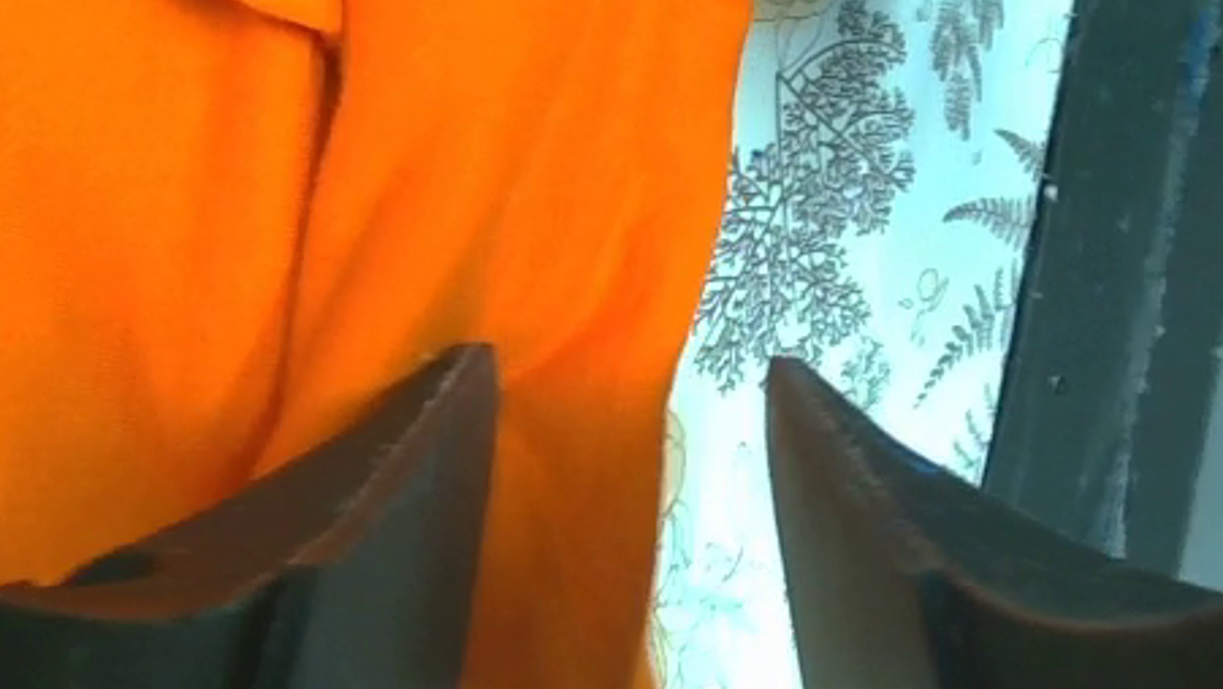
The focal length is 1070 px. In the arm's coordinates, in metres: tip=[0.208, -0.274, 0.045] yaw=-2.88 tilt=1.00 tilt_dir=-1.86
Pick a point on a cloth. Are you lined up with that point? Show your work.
Cloth: at (231, 82)
Going straight down, the gripper lands at: (597, 370)
Error right in the image ≈ -0.047 m
Error up in the image ≈ 0.040 m
Image right, in the arm's axes = (cos(yaw), sin(yaw)) = (cos(-2.88), sin(-2.88)) = (-0.966, -0.259)
Image up, in the arm's axes = (-sin(yaw), cos(yaw)) = (0.259, -0.966)
Move = error right × image right + error up × image up = -0.047 × (-0.966, -0.259) + 0.040 × (0.259, -0.966) = (0.056, -0.026) m
Target = tip + move = (0.208, -0.274) + (0.056, -0.026) = (0.264, -0.300) m
Length of the move = √(0.056² + (-0.026)²) = 0.062 m
Lined up (within 0.02 m)? 0.062 ≥ 0.02, so no
